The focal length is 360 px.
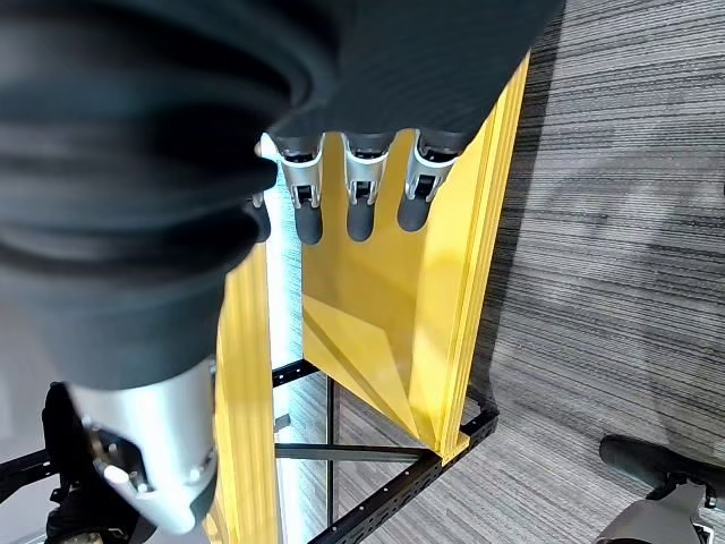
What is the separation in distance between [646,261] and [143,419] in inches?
24.05

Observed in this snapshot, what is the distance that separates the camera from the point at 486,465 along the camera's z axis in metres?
0.726

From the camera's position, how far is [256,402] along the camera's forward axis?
0.312 metres

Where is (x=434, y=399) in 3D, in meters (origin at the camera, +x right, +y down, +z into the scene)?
(0.143, 0.176, 0.572)

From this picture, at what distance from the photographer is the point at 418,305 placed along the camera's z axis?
55.9cm

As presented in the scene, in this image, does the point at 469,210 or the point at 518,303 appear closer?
the point at 469,210

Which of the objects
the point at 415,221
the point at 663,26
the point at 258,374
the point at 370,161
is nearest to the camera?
the point at 370,161

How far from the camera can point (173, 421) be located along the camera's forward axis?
80 mm

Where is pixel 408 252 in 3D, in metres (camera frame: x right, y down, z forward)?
(0.098, -0.058, 0.555)

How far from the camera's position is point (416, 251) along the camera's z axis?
54.3 centimetres

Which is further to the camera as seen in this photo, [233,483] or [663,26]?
[663,26]

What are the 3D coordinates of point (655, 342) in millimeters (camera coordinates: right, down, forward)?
(426, 74, 492)

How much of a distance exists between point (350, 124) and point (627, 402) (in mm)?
643

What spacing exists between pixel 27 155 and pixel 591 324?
65.2 cm

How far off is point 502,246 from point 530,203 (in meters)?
0.082

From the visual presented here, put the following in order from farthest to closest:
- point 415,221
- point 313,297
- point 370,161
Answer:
point 313,297
point 415,221
point 370,161

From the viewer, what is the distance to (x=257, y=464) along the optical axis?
1.087 ft

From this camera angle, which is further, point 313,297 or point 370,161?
point 313,297

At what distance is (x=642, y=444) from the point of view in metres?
0.518

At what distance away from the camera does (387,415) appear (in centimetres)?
67.0

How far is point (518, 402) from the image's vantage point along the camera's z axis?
0.651 metres

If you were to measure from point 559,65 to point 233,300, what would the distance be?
22.37 inches
